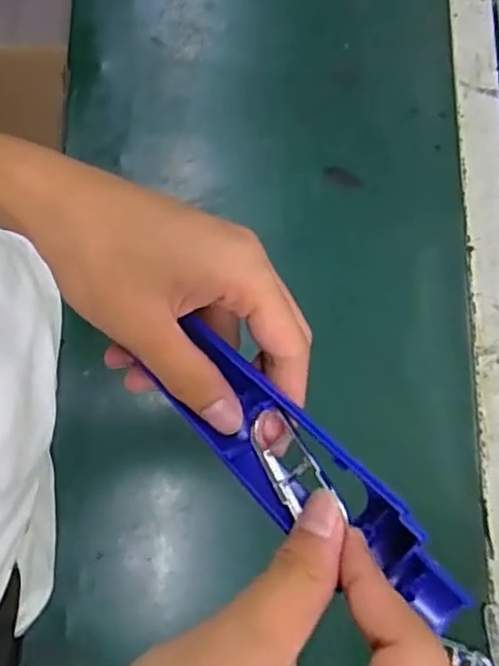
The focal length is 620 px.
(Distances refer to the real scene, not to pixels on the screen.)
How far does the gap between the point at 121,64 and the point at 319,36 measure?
186mm

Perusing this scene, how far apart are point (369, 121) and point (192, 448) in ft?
1.04

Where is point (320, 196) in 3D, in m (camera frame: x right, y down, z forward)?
(0.061, -0.120, 0.540)

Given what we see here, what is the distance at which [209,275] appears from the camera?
0.24 m

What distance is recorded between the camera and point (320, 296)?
0.53 meters

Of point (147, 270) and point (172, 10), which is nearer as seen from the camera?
point (147, 270)

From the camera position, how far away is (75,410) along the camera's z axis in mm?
518

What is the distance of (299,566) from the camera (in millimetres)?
233

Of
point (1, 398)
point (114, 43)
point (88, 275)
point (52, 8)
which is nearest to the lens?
point (88, 275)

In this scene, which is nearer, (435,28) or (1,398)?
(1,398)

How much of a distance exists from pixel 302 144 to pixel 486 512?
1.063ft

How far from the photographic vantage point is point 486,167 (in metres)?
0.56

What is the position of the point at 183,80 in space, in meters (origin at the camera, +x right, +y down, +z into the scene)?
(-0.058, -0.225, 0.524)

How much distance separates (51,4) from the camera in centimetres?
112.8

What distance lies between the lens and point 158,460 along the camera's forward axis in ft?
1.72

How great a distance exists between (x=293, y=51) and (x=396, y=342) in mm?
269

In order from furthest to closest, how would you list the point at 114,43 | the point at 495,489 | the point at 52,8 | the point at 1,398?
the point at 52,8 > the point at 495,489 > the point at 114,43 > the point at 1,398

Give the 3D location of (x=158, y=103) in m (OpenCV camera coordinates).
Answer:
(-0.080, -0.203, 0.522)

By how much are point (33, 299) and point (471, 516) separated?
37.8cm

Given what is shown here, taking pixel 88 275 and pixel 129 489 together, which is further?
pixel 129 489

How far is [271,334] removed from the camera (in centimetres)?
25.0

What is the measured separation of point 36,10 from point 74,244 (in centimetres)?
116.2

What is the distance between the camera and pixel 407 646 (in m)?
0.21
